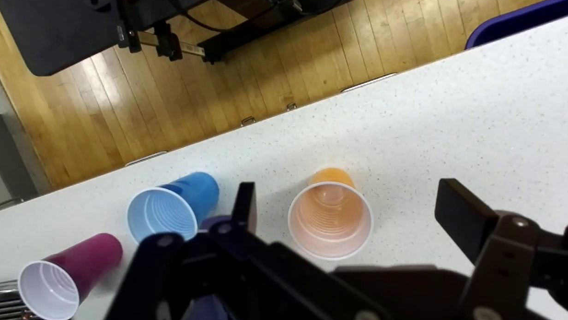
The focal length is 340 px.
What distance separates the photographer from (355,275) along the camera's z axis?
94 millimetres

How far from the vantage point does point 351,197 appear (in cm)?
45.4

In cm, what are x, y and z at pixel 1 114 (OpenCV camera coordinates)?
(-128.1, -20.6, 152.4)

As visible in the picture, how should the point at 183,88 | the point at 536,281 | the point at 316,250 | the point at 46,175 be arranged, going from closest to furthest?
the point at 536,281, the point at 316,250, the point at 183,88, the point at 46,175

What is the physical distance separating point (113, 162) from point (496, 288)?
1.631 meters

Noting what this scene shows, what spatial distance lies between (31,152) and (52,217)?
124.5 centimetres

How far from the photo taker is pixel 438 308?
82 mm

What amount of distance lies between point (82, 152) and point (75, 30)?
1238 millimetres

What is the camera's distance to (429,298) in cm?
8.5

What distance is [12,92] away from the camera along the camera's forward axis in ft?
4.896

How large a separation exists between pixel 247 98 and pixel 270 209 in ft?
3.007

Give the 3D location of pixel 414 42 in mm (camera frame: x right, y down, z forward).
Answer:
(469, -425, 1220)

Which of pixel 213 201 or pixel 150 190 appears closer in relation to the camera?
pixel 150 190

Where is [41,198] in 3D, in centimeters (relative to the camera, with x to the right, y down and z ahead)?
(-39.9, 6.3, 55.4)

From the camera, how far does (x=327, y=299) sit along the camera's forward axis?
2.94 inches

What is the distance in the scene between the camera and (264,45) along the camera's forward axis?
1294 mm

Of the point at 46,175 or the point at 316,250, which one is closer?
the point at 316,250

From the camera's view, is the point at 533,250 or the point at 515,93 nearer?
the point at 533,250

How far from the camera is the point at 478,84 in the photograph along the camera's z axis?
16.57 inches

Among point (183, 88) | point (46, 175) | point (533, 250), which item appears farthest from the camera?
point (46, 175)

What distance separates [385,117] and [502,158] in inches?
6.15

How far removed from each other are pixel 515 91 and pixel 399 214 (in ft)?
0.685

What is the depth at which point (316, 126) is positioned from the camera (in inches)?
18.23
